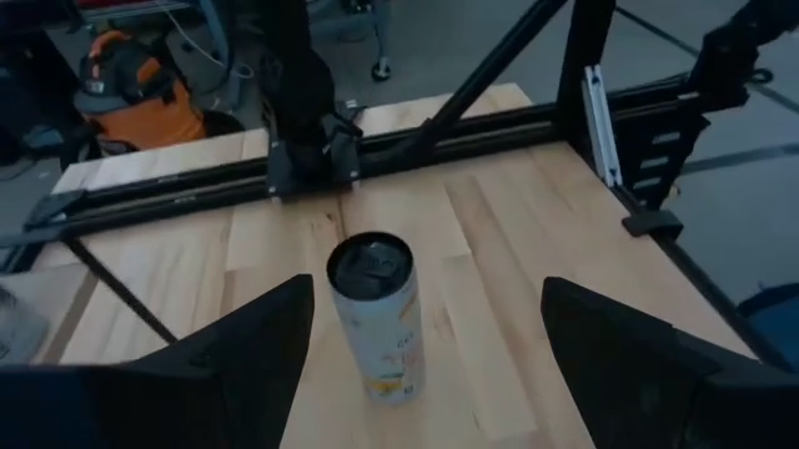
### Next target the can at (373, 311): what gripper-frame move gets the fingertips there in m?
It's 0.027 metres left, 0.072 metres down and 0.111 metres forward.

